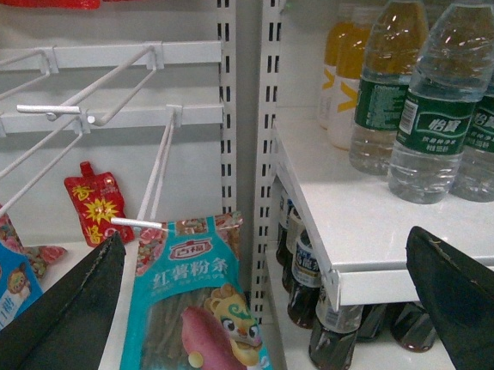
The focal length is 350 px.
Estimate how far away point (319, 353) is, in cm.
49.4
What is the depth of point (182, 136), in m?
0.602
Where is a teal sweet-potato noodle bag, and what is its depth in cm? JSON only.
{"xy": [194, 302], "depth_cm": 49.7}
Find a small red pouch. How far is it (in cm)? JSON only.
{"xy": [97, 203], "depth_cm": 63.5}
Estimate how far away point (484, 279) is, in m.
0.076
